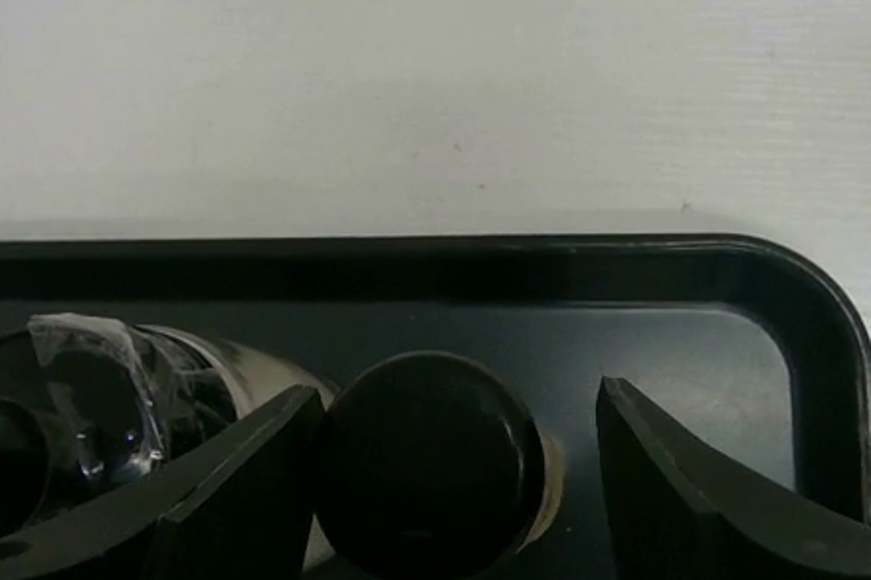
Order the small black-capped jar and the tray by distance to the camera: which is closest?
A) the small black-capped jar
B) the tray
A
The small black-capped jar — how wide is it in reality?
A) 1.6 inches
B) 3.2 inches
A
